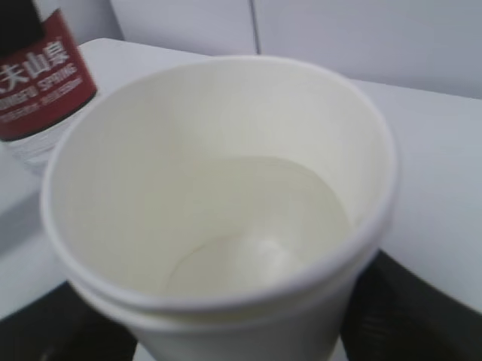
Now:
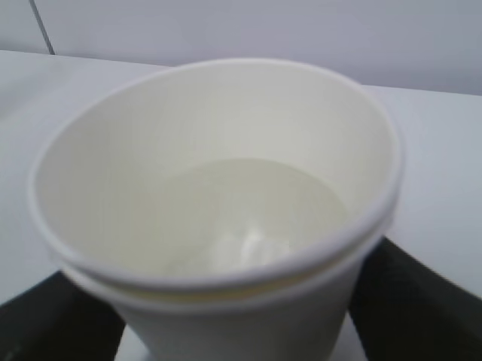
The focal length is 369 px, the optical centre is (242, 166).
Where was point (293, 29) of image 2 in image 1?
out of view
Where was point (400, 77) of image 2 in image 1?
out of view
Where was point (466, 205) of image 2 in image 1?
out of view
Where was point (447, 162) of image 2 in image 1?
out of view
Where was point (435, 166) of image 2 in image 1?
out of view
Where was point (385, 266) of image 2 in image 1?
on the gripper
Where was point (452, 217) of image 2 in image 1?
out of view
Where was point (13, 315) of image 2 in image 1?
on the gripper
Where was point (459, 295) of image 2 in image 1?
on the gripper
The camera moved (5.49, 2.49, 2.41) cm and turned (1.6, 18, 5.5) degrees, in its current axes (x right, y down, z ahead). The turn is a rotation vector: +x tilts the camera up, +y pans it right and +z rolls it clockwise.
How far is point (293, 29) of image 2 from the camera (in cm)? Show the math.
In image 1: out of view, so can't triangulate
Estimated depth ~ 28.0 cm
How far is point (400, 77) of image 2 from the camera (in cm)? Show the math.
In image 1: out of view, so can't triangulate
Estimated depth ~ 27.0 cm
